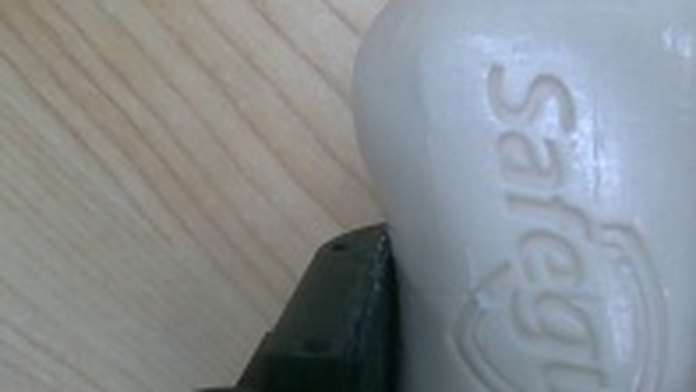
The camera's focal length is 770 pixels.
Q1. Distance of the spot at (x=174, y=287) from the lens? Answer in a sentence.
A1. The depth at the spot at (x=174, y=287) is 13.3cm.

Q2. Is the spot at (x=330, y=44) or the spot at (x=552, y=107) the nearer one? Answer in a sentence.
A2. Of the spot at (x=330, y=44) and the spot at (x=552, y=107), the one in front from the camera's view is the spot at (x=552, y=107).

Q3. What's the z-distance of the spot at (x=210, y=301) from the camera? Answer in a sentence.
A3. The distance between the camera and the spot at (x=210, y=301) comes out to 13.1cm.

